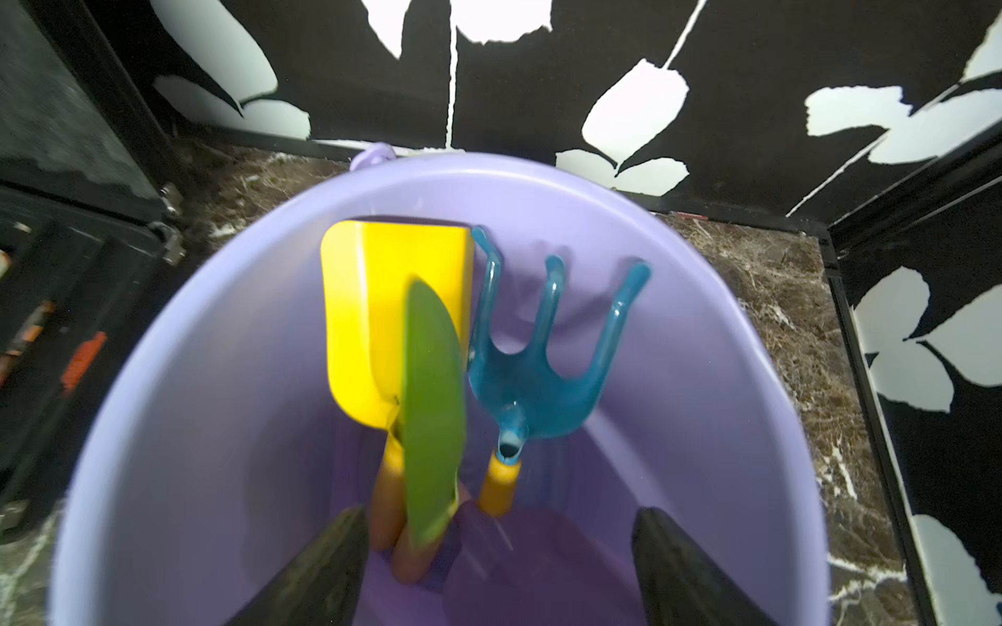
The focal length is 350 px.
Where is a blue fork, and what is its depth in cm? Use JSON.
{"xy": [537, 405], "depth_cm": 18.1}
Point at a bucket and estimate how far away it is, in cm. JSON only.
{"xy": [224, 461], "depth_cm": 12.1}
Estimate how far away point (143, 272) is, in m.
0.278
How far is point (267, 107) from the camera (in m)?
0.342
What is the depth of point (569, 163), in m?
0.373
